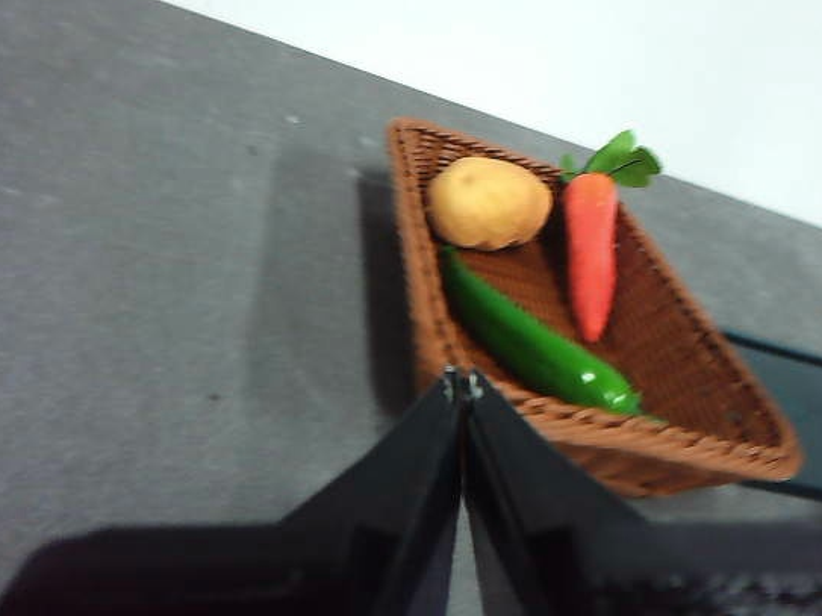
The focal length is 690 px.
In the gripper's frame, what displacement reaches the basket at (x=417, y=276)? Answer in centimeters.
2.1 cm to the left, 4.7 cm down, 17.4 cm forward
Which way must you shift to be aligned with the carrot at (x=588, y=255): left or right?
right
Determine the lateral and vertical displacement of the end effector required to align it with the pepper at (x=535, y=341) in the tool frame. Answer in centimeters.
3.8 cm to the right, 9.5 cm down
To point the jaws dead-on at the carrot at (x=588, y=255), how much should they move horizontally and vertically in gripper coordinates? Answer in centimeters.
8.4 cm to the right, 8.9 cm down
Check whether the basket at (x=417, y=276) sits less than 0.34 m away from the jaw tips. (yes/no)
yes
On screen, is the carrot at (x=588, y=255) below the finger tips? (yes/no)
no
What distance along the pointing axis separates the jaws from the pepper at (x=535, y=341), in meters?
0.201 m
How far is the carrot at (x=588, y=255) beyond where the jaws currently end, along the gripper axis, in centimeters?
31.3 cm
